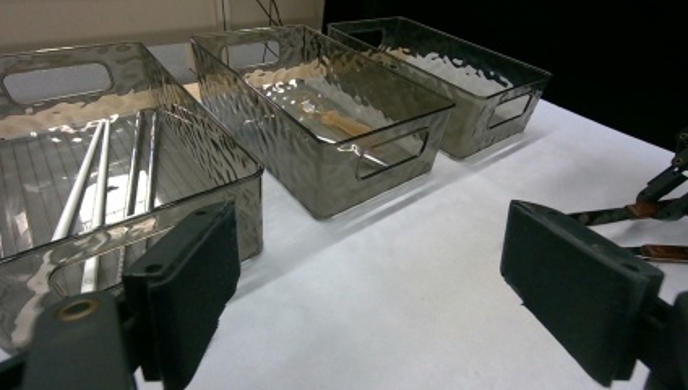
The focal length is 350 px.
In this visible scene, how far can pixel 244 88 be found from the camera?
1.042 feet

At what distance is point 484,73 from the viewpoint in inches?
19.20

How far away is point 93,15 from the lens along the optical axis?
95.0 centimetres

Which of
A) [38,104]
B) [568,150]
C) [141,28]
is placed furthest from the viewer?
[141,28]

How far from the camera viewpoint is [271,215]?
0.972 ft

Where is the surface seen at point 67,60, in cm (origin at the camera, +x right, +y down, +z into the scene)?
(-26.1, -12.7, 33.0)

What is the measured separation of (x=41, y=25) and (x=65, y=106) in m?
0.806

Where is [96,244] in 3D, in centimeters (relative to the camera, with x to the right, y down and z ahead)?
(-12.1, 2.4, 17.1)

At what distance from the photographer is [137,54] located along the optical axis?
0.360 metres

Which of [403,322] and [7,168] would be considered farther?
[7,168]

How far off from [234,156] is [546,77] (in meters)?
0.383

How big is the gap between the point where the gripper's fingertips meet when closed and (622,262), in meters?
0.065

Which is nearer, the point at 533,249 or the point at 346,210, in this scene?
the point at 533,249

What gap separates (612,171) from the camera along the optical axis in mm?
414

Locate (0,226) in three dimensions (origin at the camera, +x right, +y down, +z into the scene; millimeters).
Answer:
(-249, 23, 254)

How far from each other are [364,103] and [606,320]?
15.03 inches

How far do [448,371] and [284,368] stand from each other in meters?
0.098

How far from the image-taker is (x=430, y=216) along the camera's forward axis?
1.039 feet

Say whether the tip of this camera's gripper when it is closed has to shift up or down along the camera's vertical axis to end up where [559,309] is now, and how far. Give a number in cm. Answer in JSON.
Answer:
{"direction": "down", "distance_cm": 1.7}

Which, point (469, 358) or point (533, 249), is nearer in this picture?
point (533, 249)

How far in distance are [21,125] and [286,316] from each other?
33.0 cm

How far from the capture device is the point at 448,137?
15.40 inches

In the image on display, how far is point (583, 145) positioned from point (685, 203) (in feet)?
0.583

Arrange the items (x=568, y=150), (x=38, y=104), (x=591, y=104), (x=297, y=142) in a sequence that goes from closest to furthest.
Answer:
(x=297, y=142), (x=38, y=104), (x=568, y=150), (x=591, y=104)

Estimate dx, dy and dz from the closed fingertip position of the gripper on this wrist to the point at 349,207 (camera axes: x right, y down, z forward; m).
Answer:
(-0.005, 0.003, 0.195)

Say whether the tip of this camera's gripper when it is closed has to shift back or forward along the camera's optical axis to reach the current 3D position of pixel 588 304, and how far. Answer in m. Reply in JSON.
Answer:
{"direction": "back", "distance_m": 0.045}

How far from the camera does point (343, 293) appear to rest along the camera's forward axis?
0.245m
